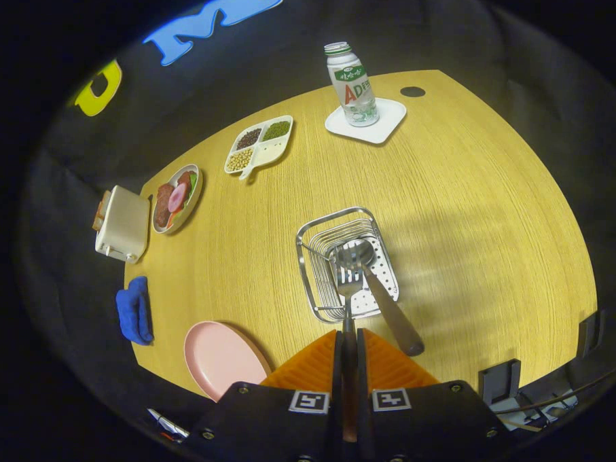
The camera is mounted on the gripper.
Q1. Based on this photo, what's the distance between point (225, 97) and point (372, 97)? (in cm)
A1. 43.9 cm

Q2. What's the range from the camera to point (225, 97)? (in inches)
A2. Estimated at 19.7 in.

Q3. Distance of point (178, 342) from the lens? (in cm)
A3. Around 36.4 cm.

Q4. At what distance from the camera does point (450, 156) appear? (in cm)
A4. It's 27.0 cm away.

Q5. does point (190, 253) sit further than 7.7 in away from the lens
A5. yes

